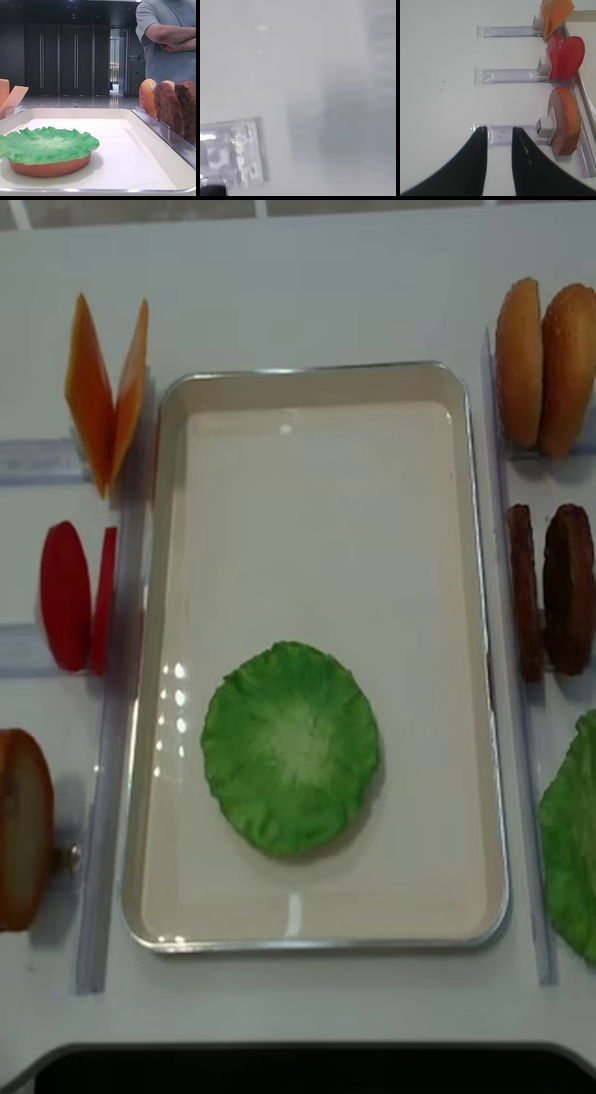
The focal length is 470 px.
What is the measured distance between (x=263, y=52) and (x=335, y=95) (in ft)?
0.152

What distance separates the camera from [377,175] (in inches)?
10.76

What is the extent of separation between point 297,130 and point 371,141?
1.72 inches

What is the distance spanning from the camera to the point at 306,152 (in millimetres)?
274

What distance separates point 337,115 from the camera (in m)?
0.271

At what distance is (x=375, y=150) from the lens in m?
0.272

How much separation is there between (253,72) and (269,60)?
1.1cm

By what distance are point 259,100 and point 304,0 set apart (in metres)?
0.062

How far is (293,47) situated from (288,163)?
6.7 centimetres

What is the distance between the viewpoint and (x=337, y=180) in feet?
0.900

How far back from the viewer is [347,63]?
269 mm

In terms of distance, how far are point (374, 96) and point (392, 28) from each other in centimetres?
4.1

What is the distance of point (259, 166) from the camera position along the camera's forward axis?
10.84 inches

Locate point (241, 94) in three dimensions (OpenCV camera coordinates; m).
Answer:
(-0.031, -0.002, 0.272)

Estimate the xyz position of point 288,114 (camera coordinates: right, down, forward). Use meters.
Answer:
(-0.006, 0.010, 0.272)

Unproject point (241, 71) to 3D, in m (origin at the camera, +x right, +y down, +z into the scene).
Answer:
(-0.031, -0.015, 0.271)

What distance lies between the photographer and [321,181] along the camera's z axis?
0.901ft

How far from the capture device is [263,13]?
0.268 meters
